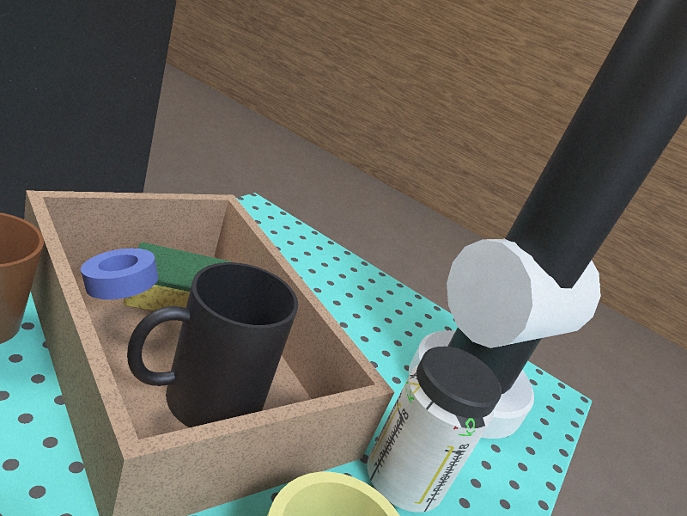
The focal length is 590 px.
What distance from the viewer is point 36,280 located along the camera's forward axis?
1.621 ft

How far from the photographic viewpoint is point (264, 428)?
1.235ft

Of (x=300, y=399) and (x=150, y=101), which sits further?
(x=150, y=101)

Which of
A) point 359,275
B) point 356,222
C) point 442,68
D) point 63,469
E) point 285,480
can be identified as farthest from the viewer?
point 442,68

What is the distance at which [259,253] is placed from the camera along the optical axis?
0.573 metres

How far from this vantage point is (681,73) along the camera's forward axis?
39.9cm

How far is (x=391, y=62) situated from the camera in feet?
9.122

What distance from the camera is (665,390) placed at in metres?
2.104

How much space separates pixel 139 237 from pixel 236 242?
0.096m

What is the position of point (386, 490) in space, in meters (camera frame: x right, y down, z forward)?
(0.032, 0.174, 0.441)

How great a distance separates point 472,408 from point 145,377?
234 mm

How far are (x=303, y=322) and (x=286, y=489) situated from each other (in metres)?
0.172

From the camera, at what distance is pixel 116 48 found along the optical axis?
2.580ft

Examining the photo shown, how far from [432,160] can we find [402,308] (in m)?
2.204

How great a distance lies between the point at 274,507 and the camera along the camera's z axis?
0.357 metres

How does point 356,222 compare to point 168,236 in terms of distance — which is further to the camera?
point 356,222

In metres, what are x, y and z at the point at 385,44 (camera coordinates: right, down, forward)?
(0.197, -1.007, 2.772)

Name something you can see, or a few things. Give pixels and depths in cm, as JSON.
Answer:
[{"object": "mug", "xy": [219, 347], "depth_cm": 40.4}, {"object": "jar", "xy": [433, 428], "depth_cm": 40.3}]
